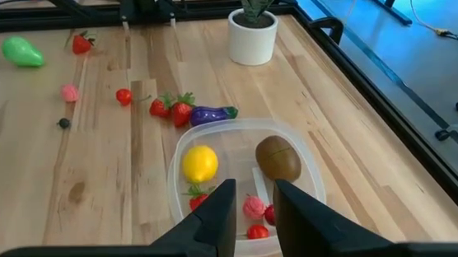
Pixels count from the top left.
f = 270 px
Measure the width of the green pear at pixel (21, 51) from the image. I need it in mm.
About 47 mm.
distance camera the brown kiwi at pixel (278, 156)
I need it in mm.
It's about 328 mm away.
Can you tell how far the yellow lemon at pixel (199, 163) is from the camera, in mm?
It's 330 mm away.
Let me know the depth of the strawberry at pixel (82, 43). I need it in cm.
Looks like 52.2 cm.
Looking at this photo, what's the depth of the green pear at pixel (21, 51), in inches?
Depth: 18.4 in.
